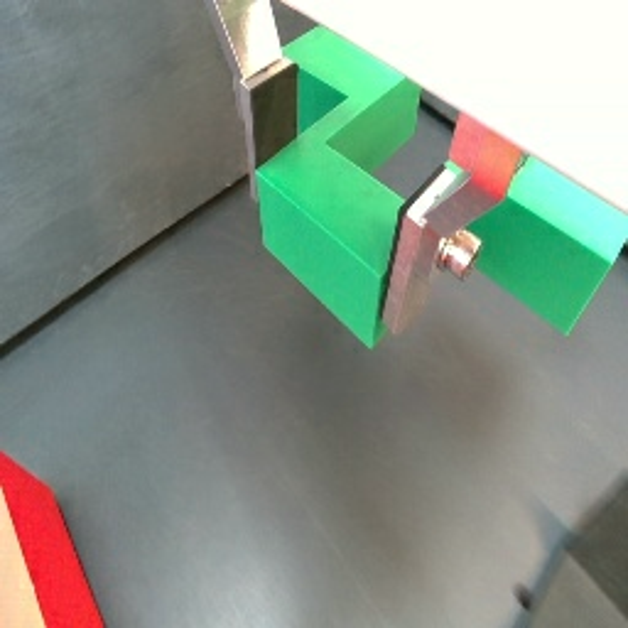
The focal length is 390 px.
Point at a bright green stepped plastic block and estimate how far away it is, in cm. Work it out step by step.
Position in the image: (325, 214)
Edges: (258, 173), (396, 194)
Span in the image = √((396 − 258)² + (194 − 173)²) = 140 px
Real span ≈ 5.5 cm
Depth = focal length × real span ÷ span in the image = 390 × 5.5 ÷ 140 = 15.3 cm
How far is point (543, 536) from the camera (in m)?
0.191
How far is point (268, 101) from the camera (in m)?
0.147
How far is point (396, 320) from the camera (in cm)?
13.0
